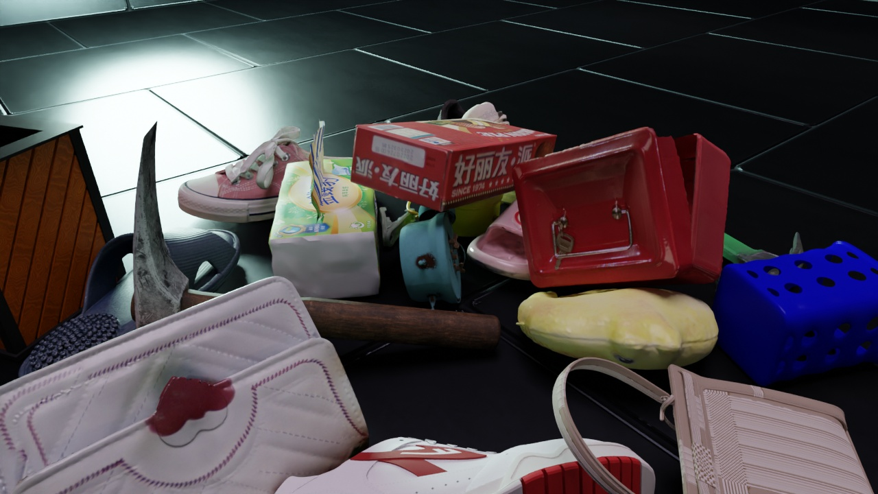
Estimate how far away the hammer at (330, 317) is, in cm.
50.6
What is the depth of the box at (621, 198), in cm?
57.4
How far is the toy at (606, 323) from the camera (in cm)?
53.3
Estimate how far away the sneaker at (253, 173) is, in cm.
79.8
